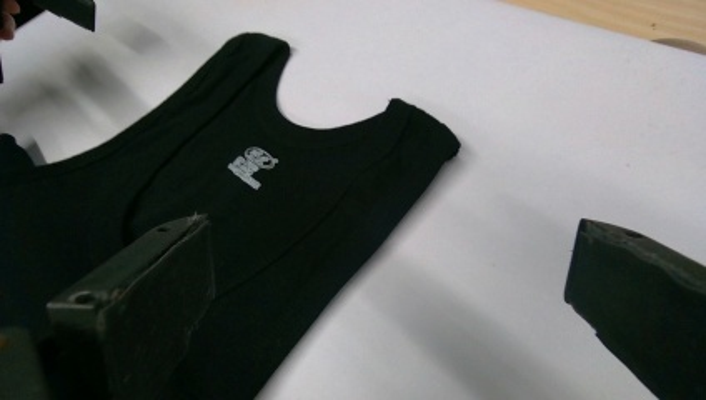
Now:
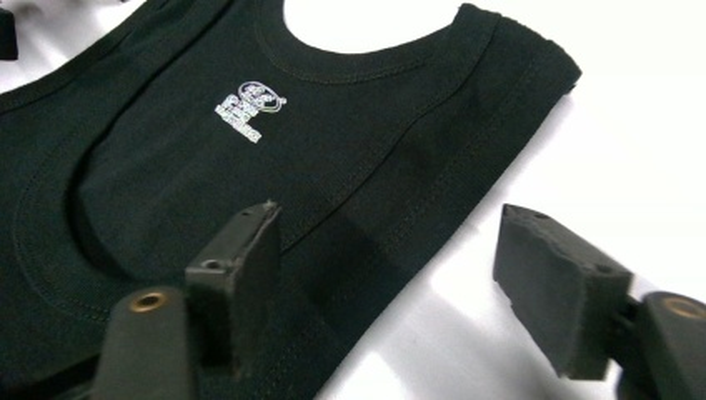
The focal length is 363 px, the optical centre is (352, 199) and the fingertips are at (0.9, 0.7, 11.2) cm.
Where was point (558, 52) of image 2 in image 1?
[447, 131]
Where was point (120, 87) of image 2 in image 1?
[159, 150]
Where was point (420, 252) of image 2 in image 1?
[352, 266]
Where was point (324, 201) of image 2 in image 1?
[301, 227]
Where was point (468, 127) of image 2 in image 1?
[392, 178]
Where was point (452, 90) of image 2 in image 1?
[383, 155]
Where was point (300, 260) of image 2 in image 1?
[273, 277]
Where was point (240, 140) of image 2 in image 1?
[246, 188]
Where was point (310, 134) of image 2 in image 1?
[293, 183]
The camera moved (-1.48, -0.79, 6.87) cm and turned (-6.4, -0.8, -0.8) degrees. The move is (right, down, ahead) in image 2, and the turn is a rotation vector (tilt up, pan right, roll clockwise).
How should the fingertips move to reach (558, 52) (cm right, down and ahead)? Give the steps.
In image 1: (447, 131)
Lens distortion: small
With the camera's turn undone = (447, 131) rotated by (6.4, 0.8, 0.8) degrees = (456, 89)
Disparity in x = 456 - 558 = -102 px
Pixels from centre = 456 - 352 = 104 px
Depth = (focal length * move right - pixels from centre * move ahead) / disparity = (363 * (-1.48) - 104 * 6.87) / (-102) = (-537.24 - 714.48) / (-102) = -1251.72 / (-102) = 12.3 cm
Right of the camera = (x - centre x) * depth / focal length = (558 - 352) * 12.3 / 363 = 7.0 cm
Down from the camera = (y - centre y) * depth / focal length = (52 - 199) * 12.3 / 363 = -5.0 cm
Offset = (right, down, depth) - fingertips = (7.0, -5.0, 12.3) - (0.9, 0.7, 11.2) = (6.1, -5.7, 1.1) cm
Between the fingers? no
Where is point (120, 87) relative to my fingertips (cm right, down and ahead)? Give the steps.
In image 1: (159, 150)
Lens distortion: small
With the camera's turn undone = (159, 150) rotated by (6.4, 0.8, 0.8) degrees = (162, 106)
Disparity in x = 162 - 120 = 42 px
Pixels from centre = 162 - 352 = -190 px
Depth = (focal length * move right - pixels from centre * move ahead) / disparity = (363 * (-1.48) - (-190) * 6.87) / 42 = (-537.24 - (-1305.3)) / 42 = 768.06 / 42 = 18.3 cm
Right of the camera ~ -11.8 cm
Down from the camera ~ -5.8 cm
Offset = (right, down, depth) - fingertips = (-11.8, -5.8, 18.3) - (0.9, 0.7, 11.2) = (-12.7, -6.5, 7.1) cm
Between the fingers? no
